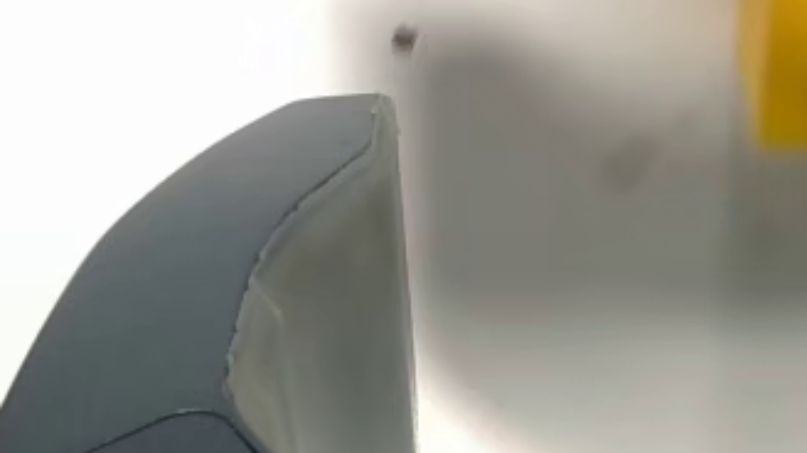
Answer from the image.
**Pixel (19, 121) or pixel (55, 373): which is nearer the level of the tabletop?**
Pixel (19, 121)

